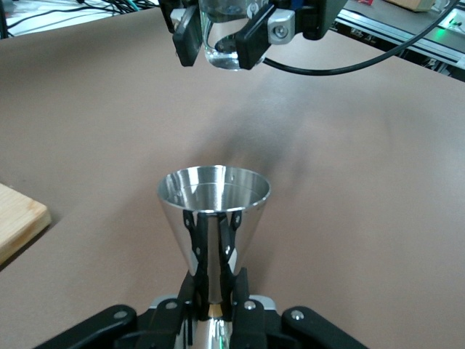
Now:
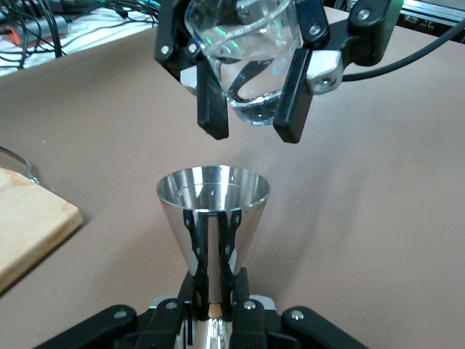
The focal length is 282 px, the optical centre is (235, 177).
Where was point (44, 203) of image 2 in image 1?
[5, 202]
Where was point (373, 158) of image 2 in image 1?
[336, 158]
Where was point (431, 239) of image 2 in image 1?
[387, 231]
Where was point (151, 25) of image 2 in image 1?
[111, 14]
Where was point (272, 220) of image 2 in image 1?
hidden
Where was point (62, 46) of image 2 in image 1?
[9, 26]
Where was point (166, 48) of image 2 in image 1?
moved
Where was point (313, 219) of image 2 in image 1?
[286, 215]
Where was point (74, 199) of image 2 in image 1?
[38, 196]
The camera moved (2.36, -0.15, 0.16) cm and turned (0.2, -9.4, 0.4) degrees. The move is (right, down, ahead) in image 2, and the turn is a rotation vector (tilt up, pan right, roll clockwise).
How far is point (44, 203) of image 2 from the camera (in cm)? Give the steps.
Match in image 1: (5, 202)
Lens distortion: small
With the camera's turn undone = (5, 202) rotated by (-0.2, 9.4, -0.4) degrees = (74, 202)
Disparity in x = 74 − 44 = 30 px
Pixels from centre = 74 − 235 = -161 px
Depth = (focal length × move right − pixels from centre × move ahead) ÷ disparity = (282 × 2.36 − (-161) × 0.16) ÷ 30 = (665.52 − (-25.76)) ÷ 30 = 691.28 ÷ 30 = 23.0 cm
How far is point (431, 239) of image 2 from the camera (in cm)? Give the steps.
Match in image 1: (387, 231)
Lens distortion: small
With the camera's turn undone = (387, 231) rotated by (-0.2, 9.4, -0.4) degrees = (454, 237)
Disparity in x = 454 − 431 = 23 px
Pixels from centre = 454 − 235 = 219 px
Depth = (focal length × move right − pixels from centre × move ahead) ÷ disparity = (282 × 2.36 − 219 × 0.16) ÷ 23 = (665.52 − 35.04) ÷ 23 = 630.48 ÷ 23 = 27.4 cm
